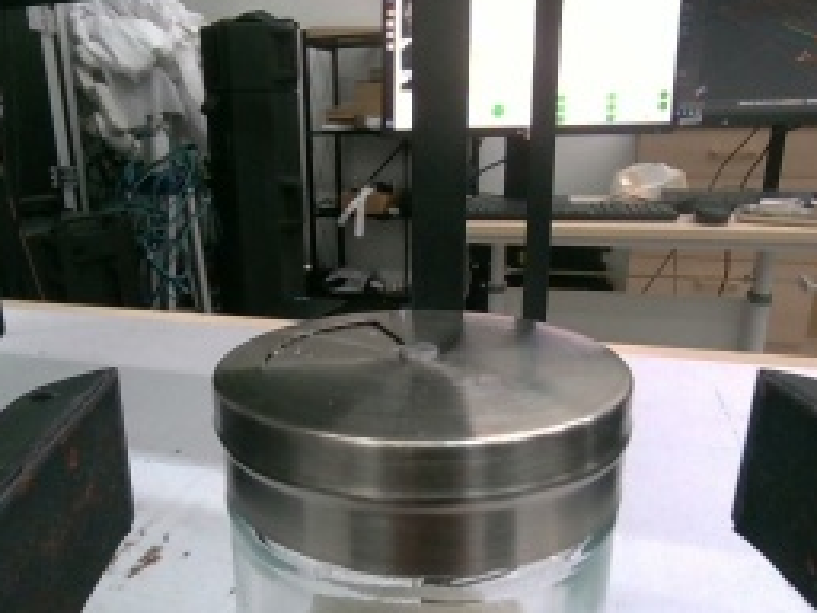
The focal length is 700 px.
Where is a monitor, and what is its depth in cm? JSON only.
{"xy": [812, 49], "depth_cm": 131.3}
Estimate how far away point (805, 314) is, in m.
2.051
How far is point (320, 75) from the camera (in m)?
3.221
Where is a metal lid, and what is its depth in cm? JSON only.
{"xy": [426, 429], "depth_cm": 6.4}
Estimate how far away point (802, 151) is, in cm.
202.1
